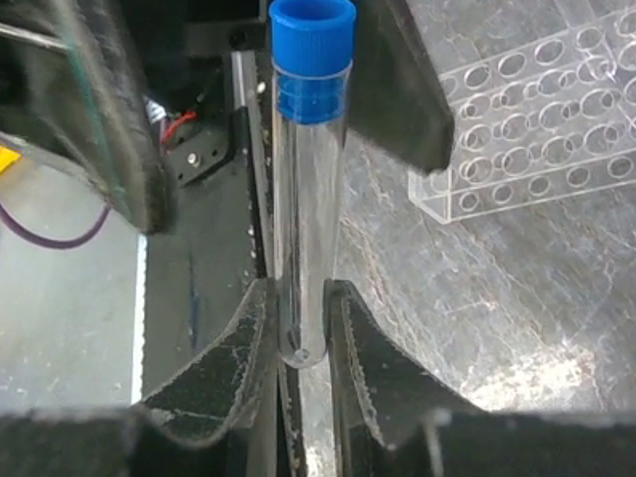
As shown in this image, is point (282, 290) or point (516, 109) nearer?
point (282, 290)

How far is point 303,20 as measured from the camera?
97 millimetres

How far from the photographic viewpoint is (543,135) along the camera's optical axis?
0.318 meters

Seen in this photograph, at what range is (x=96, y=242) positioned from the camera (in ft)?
1.895

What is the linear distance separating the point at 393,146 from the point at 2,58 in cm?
9.0

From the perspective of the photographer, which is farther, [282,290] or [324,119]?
[282,290]

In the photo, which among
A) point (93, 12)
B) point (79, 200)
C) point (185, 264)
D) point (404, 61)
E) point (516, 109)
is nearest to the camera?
point (93, 12)

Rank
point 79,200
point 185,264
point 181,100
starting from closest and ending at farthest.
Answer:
point 185,264
point 181,100
point 79,200

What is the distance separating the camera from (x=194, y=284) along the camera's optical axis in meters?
0.460

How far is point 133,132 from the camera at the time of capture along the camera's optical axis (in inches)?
3.82

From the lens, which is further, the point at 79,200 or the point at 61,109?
the point at 79,200

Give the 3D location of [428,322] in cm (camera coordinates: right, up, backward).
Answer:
(5.7, -4.3, -32.8)

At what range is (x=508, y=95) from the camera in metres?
0.343

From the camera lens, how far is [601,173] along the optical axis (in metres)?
0.294

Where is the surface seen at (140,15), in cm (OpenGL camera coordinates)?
(-4.6, 5.8, -15.9)

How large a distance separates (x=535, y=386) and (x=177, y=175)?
343 millimetres

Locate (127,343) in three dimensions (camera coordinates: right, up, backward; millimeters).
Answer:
(-147, -81, -487)

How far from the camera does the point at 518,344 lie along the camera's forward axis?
0.292 meters

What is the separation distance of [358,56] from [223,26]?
0.177ft

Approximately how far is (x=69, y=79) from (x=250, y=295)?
2.18 inches

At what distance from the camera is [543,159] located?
314 mm

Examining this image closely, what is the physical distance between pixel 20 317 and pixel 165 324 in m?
0.244

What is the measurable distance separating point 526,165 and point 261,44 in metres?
0.184
